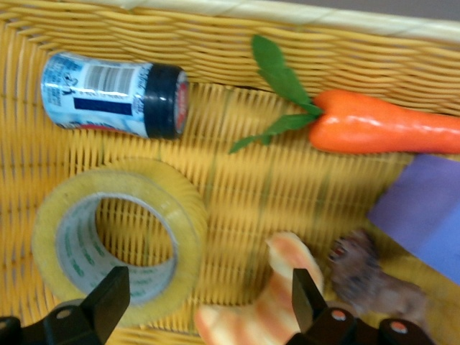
[request] If the robot clears objects from left to right in the image, which does it pick first, the striped crescent bread @ (270, 302) or the roll @ (118, 241)?
[reply] The roll
[request] To find the striped crescent bread @ (270, 302) in the image after spotting the roll @ (118, 241), should I look left or right?
[reply] Right
[request] Treating the picture as a map oriented with south at the top, which is further south: the roll @ (118, 241) or the striped crescent bread @ (270, 302)?
[reply] The roll
